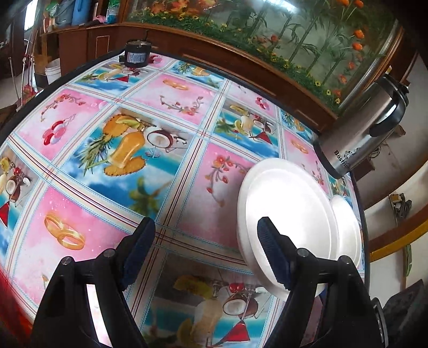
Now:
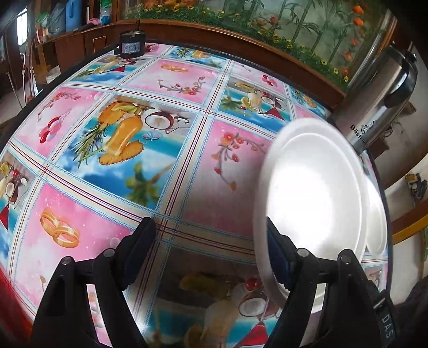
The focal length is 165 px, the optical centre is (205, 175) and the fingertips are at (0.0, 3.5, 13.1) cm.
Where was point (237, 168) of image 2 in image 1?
[226, 188]
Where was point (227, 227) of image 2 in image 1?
[216, 239]
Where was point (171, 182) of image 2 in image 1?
[170, 197]
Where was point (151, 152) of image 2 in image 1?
[152, 168]
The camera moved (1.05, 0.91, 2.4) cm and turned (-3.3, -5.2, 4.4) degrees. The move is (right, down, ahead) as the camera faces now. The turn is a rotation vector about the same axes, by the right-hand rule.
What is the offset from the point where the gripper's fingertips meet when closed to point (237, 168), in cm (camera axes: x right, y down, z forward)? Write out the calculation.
Match in image 1: (226, 188)
Lens distortion: small
With the camera's turn undone = (226, 188) rotated by (3.3, 5.2, -4.4) degrees = (242, 176)
Parallax in y = 176 - 168 = 8 px, too small to triangulate
Depth: about 16.7 cm
Right of the camera = (x - centre x) * depth / focal length = (237 - 205) * 16.7 / 165 = 3.2 cm
Down from the camera = (y - centre y) * depth / focal length = (168 - 175) * 16.7 / 165 = -0.7 cm
Offset = (right, down, depth) - fingertips = (3.2, -0.7, 16.7) - (0.0, 3.5, 13.1) = (3.2, -4.2, 3.6) cm
Between the fingers? no
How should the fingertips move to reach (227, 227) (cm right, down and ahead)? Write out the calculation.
Match in image 1: (216, 239)
Lens distortion: small
With the camera's turn undone = (216, 239) rotated by (3.3, 5.2, -4.4) degrees = (235, 227)
Parallax in x = 235 - 227 = 8 px, too small to triangulate
Depth: about 13.3 cm
Right of the camera: about 1.8 cm
Down from the camera: about 4.4 cm
Offset = (right, down, depth) - fingertips = (1.8, 4.4, 13.3) - (0.0, 3.5, 13.1) = (1.8, 0.9, 0.2) cm
Between the fingers? yes
